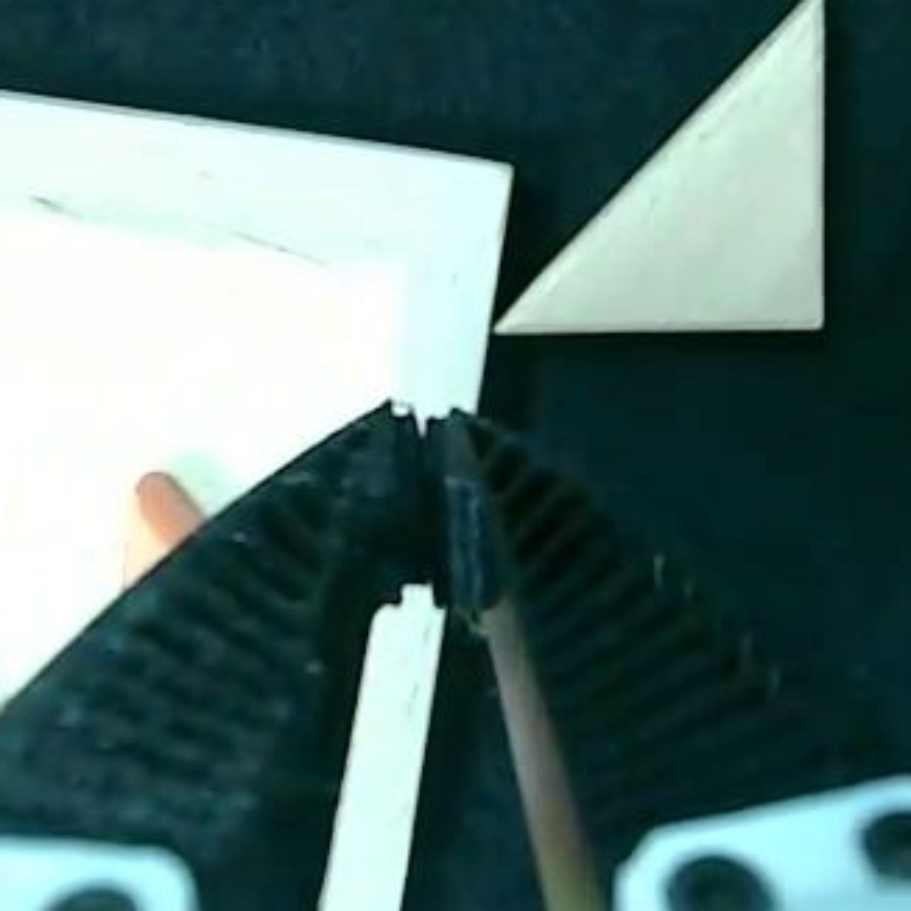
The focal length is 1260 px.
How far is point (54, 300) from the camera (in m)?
0.140
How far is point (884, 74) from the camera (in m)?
0.137
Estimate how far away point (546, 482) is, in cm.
12.0
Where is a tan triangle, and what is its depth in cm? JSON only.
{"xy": [705, 247], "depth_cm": 13.7}
